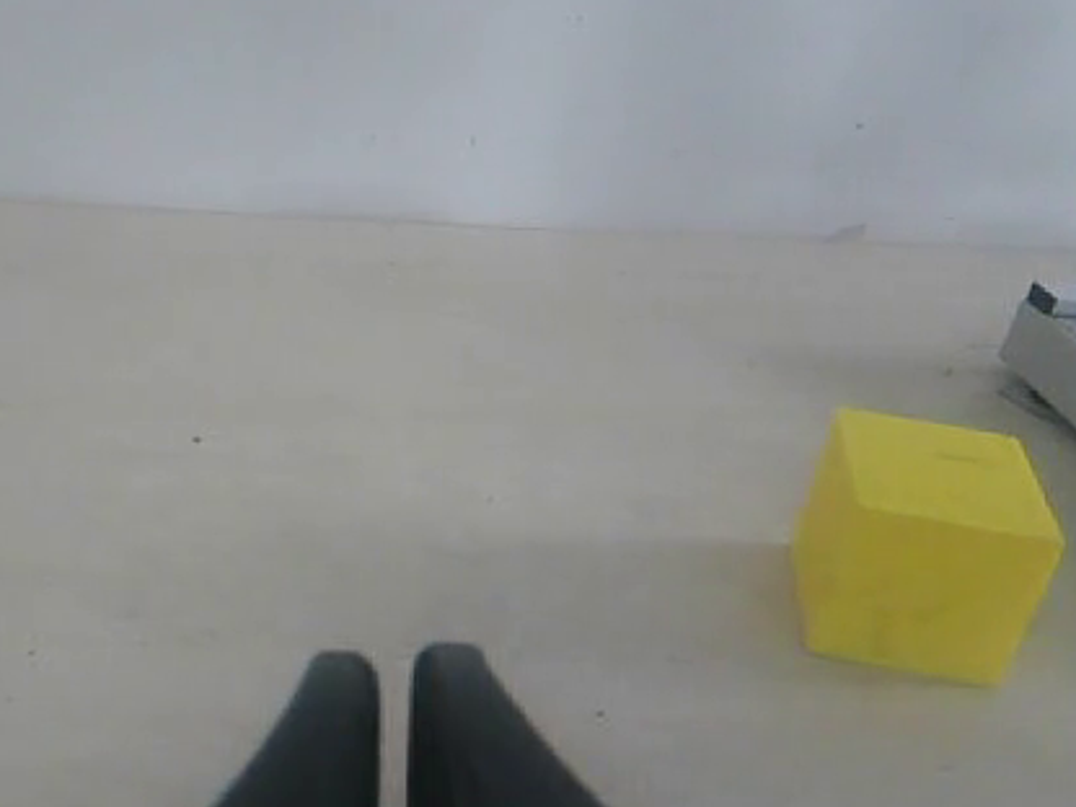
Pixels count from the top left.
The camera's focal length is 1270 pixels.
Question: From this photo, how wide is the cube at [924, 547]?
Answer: 8.5 cm

